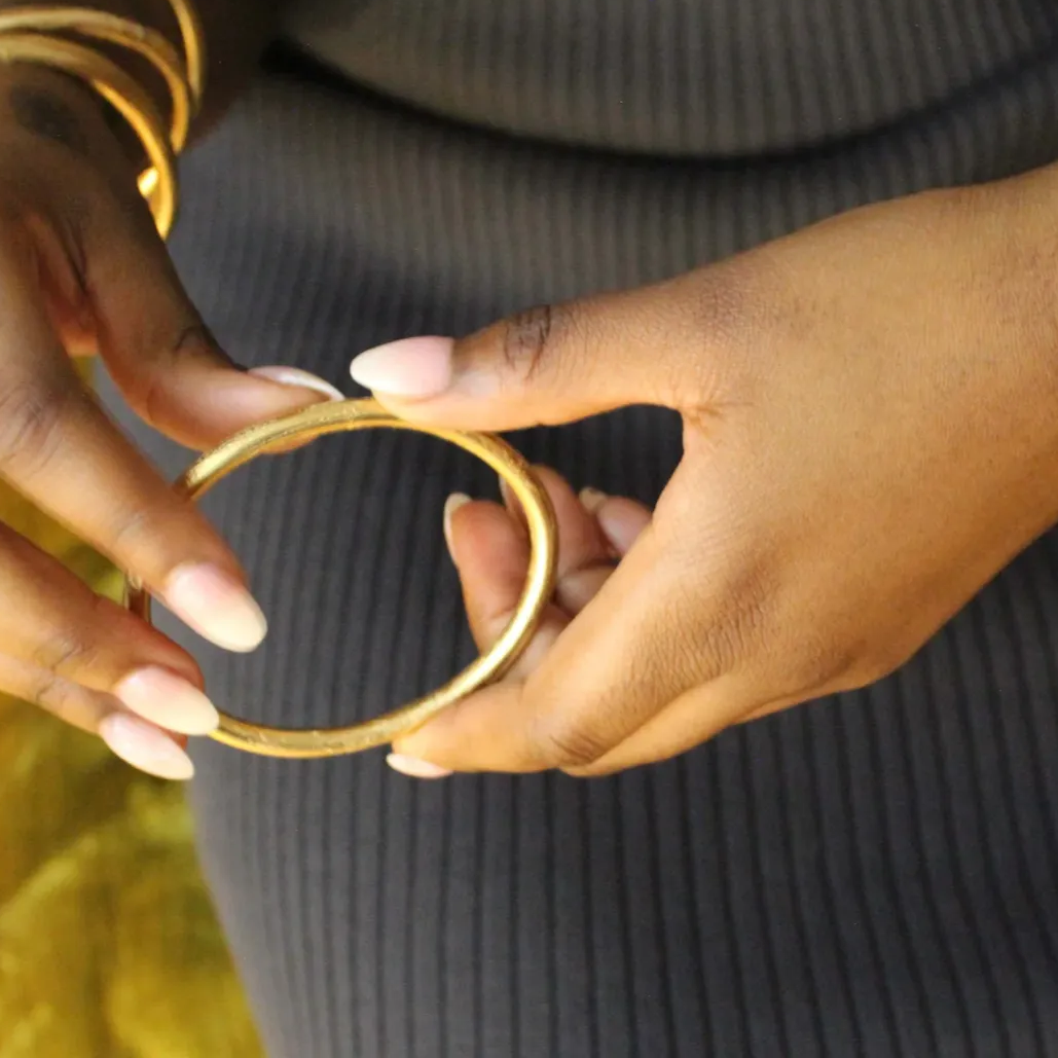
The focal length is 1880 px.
* **the gold oval bangle at (473, 670) span across (cm):** 7.1
